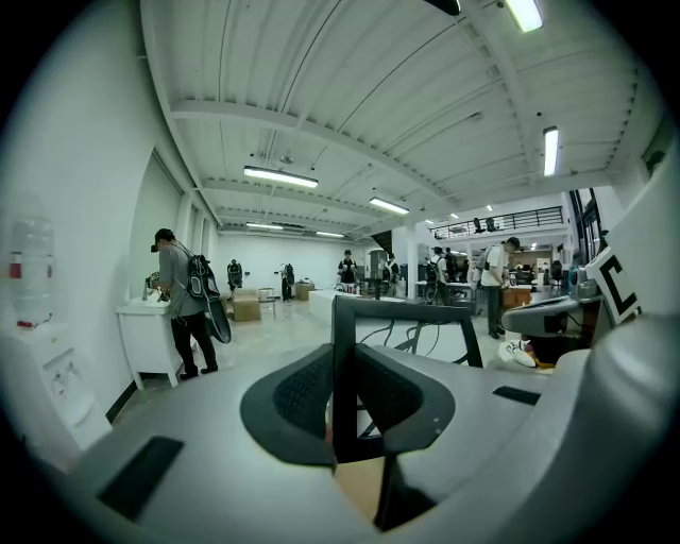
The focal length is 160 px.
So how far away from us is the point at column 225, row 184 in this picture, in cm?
Around 274.3 centimetres.

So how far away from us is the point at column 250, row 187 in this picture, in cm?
Around 301.4 centimetres.

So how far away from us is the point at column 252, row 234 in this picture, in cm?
Around 482.6 centimetres.

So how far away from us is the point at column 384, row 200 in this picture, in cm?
Around 338.7 centimetres.

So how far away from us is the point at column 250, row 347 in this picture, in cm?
Around 213.6 centimetres.

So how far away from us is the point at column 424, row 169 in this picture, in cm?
Around 253.6 centimetres.

